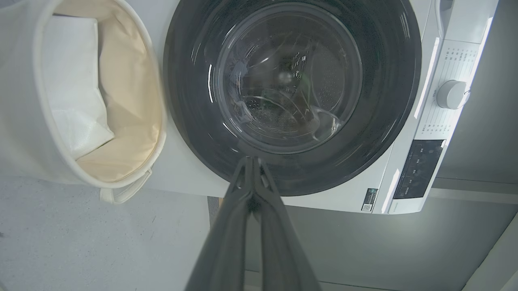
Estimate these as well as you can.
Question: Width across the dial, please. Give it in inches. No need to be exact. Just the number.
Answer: 2

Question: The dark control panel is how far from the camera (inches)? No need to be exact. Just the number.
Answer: 18

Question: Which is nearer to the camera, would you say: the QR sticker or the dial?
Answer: dial

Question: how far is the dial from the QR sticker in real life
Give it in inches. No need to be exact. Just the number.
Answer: 11

